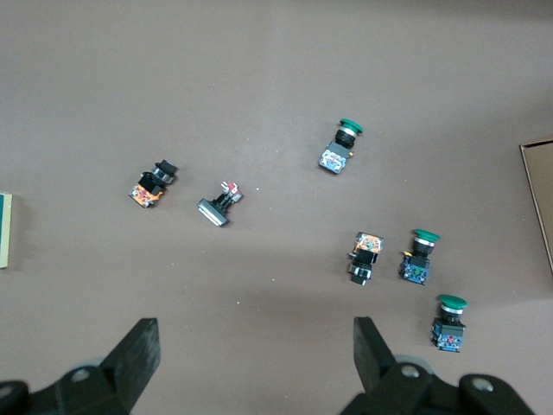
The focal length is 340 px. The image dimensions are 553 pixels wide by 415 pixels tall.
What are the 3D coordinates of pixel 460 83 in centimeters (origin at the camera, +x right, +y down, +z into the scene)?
(28.0, -19.3, 51.1)

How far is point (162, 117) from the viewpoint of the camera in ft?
1.740

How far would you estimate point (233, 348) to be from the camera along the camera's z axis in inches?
21.10

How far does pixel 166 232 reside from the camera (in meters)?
0.535

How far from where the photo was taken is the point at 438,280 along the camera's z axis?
52.0 cm

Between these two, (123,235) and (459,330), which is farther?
(123,235)

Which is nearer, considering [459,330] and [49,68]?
[459,330]

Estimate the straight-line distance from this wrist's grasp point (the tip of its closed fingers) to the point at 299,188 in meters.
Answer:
0.375

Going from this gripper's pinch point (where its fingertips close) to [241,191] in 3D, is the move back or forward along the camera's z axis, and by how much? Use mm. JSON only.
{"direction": "forward", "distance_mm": 365}

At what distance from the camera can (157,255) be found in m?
0.537

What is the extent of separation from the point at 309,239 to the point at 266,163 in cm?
13.7

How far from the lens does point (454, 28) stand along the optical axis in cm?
50.9

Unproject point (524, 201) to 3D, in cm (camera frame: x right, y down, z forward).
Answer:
(38.0, -1.2, 51.1)

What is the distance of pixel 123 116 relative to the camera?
53.3 centimetres

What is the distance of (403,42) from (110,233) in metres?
0.553

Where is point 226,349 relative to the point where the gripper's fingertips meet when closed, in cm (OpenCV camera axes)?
(-7.3, 16.7, 37.3)

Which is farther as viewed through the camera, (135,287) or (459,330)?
(135,287)

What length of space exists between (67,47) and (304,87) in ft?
1.269

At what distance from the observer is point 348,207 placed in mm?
522

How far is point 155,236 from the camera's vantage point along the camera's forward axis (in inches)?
21.11

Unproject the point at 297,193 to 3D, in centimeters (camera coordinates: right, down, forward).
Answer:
(3.0, -2.4, 52.5)

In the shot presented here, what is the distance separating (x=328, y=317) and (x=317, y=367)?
0.274 ft

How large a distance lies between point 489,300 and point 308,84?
0.440 metres

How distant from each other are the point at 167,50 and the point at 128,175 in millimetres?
208

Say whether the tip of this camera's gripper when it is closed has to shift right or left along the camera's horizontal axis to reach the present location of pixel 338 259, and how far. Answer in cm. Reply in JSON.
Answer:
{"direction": "right", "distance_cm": 10.4}
